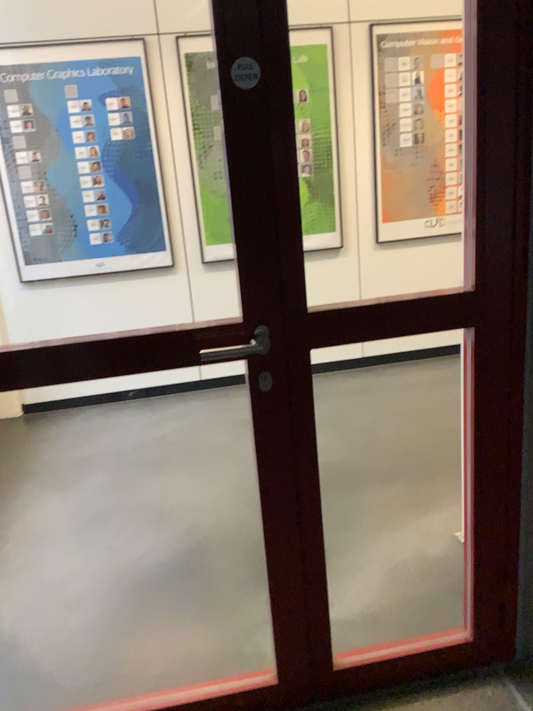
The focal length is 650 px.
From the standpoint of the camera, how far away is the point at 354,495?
2.88m

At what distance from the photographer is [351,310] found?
152 centimetres

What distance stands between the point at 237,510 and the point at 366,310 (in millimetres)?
1599

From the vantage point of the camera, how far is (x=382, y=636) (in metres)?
2.01

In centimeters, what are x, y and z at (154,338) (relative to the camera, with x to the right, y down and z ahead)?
(-25, -4, 144)

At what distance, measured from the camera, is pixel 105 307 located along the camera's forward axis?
158 inches

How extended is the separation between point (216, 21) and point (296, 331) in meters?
0.67

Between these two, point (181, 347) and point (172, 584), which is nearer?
point (181, 347)

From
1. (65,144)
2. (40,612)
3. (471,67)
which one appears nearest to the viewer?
(471,67)

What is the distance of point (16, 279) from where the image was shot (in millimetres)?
3898

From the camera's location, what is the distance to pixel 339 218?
4.16m

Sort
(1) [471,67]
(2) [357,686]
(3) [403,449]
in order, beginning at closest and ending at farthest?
(1) [471,67], (2) [357,686], (3) [403,449]

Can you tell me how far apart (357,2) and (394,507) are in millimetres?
2945

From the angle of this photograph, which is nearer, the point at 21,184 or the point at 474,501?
the point at 474,501

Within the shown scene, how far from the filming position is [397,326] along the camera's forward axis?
5.00 ft

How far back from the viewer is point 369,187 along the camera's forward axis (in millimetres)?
4137

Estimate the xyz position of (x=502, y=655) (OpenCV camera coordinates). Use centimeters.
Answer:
(67, 85, 183)

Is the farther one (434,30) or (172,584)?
(434,30)

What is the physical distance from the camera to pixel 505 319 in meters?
1.58

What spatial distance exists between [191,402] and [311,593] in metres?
2.59

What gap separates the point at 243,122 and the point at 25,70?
9.36 feet

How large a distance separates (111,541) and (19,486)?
2.68ft

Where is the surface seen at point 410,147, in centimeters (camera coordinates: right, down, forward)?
(91, -132, 411)
